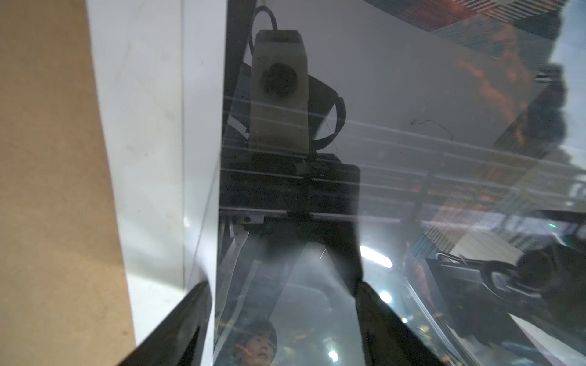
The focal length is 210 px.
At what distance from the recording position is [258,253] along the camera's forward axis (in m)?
0.084

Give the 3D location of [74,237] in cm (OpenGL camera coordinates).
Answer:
(-7.8, -2.2, -7.7)

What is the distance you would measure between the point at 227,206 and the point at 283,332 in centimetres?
7.3

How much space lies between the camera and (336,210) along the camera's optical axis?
78 mm

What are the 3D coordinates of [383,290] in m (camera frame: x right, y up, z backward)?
(0.047, -0.049, -0.094)

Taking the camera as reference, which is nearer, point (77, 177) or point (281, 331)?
point (77, 177)

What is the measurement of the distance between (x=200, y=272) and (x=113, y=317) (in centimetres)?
5.3

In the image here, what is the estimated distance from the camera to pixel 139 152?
0.064 meters

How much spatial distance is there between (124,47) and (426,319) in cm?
15.8

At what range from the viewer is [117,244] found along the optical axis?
3.09 inches

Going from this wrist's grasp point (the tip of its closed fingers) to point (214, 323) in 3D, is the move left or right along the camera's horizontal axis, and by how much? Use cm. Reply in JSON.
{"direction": "left", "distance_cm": 3.2}

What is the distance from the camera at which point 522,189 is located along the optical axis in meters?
0.075

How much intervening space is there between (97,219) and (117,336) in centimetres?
6.7

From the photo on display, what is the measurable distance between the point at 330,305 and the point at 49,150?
0.120 metres

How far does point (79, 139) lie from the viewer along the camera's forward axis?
63 millimetres

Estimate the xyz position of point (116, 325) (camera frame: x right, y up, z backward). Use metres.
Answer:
(-0.079, -0.067, -0.098)

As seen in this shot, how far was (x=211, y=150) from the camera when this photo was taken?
0.066 m

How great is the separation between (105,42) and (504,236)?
0.493ft

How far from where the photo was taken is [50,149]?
0.208 feet

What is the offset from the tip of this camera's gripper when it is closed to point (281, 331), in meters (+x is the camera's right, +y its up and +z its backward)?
(0.001, -0.022, -0.009)

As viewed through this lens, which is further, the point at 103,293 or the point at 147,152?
the point at 103,293

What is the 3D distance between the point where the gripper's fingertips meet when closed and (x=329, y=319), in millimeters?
30

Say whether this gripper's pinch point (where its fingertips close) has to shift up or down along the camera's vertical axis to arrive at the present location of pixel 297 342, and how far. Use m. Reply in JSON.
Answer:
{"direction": "down", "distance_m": 0.030}

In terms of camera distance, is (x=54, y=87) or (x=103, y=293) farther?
(x=103, y=293)

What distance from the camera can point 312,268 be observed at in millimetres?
88
